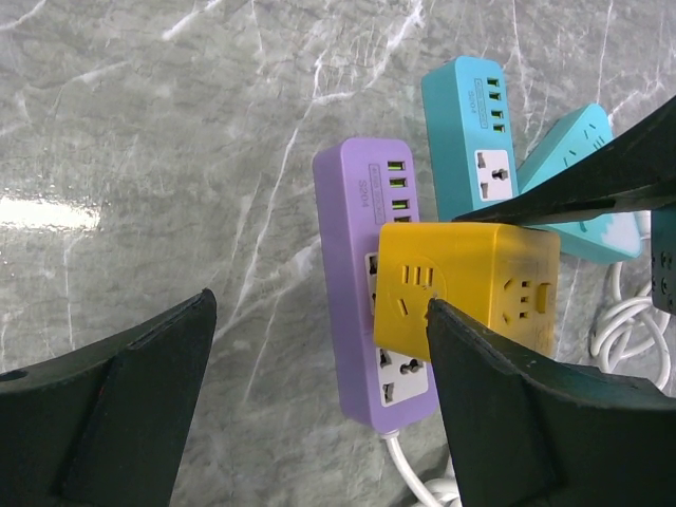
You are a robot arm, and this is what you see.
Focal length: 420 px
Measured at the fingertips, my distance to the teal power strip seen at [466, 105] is 184 mm.
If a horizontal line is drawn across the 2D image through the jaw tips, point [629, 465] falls below it.
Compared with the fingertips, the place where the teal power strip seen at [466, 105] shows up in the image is higher.
